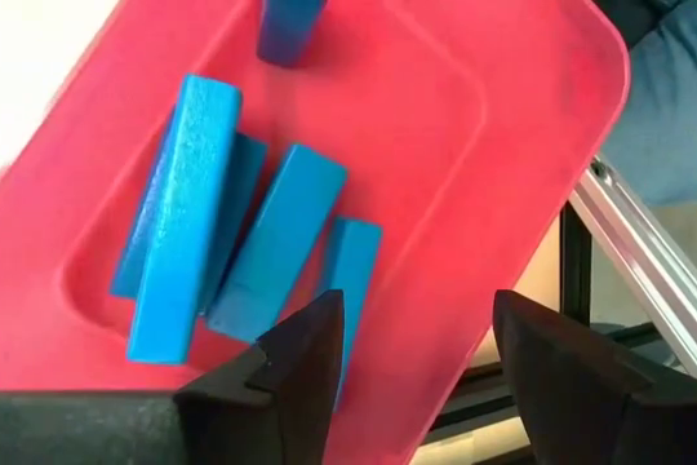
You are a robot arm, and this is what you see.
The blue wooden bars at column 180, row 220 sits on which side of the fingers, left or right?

left

